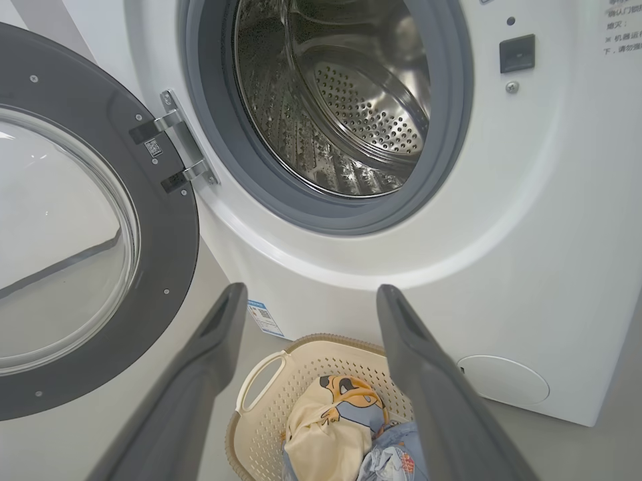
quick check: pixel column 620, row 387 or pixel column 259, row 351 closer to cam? pixel column 620, row 387
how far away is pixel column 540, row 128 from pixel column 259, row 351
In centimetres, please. 65.5 centimetres
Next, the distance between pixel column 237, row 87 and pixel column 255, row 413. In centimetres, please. 47.3 centimetres
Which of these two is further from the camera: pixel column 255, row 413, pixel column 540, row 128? pixel column 255, row 413
